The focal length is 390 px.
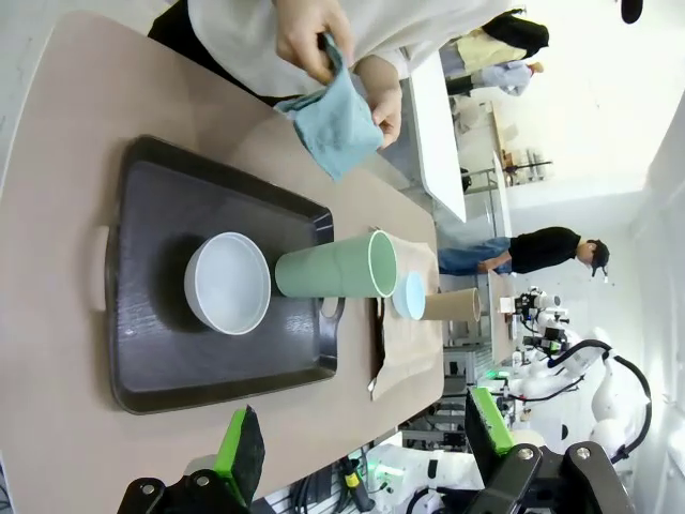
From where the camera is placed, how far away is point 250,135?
603 mm

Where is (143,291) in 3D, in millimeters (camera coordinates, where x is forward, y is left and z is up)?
(400, 216, -30)

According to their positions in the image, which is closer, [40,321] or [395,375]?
[40,321]

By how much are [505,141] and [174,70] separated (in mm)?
5212

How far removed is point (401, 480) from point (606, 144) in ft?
16.291

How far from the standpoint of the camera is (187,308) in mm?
458

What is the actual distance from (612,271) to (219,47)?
5.565 metres

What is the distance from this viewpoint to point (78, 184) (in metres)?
0.331

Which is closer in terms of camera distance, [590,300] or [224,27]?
[224,27]

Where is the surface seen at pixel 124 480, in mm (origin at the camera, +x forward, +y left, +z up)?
(332, 229, -233)

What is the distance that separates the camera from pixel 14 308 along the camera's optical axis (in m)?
0.259

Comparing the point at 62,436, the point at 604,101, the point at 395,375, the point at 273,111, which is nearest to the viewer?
the point at 62,436

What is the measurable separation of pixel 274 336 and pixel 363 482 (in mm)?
683

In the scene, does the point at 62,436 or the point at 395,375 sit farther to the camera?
the point at 395,375

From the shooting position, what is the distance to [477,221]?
509.7 centimetres

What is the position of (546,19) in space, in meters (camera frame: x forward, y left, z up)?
(3.801, -2.738, 3.189)

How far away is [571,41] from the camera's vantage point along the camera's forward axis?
3754 millimetres

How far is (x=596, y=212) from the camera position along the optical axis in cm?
438.5

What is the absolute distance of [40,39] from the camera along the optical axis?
26.9 cm

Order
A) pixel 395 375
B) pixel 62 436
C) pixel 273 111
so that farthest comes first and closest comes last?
pixel 395 375 → pixel 273 111 → pixel 62 436

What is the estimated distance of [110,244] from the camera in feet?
1.198

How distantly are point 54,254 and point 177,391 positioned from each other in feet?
0.704

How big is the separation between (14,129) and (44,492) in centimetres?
34.3
